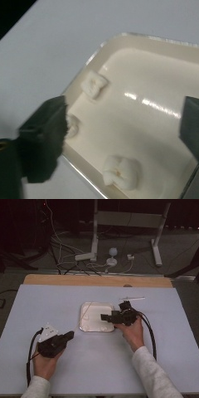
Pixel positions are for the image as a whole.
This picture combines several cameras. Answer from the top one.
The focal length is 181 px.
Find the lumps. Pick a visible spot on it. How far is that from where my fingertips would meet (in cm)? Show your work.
Where the fingertips would meet: at (120, 113), depth ~ 11.2 cm
Lumps: at (121, 172), depth ~ 13.8 cm
Ahead = object depth - fingertip depth = 13.8 - 11.2 = 2.6 cm
Right of the fingertips ~ 0.3 cm
Down from the fingertips ~ 4.7 cm
Distance = sqrt(ahead**2 + right**2 + down**2) = sqrt(2.6**2 + 0.3**2 + 4.7**2) = 5.4 cm
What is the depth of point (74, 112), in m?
0.206
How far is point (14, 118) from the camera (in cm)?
25.0
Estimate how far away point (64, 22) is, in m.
0.329
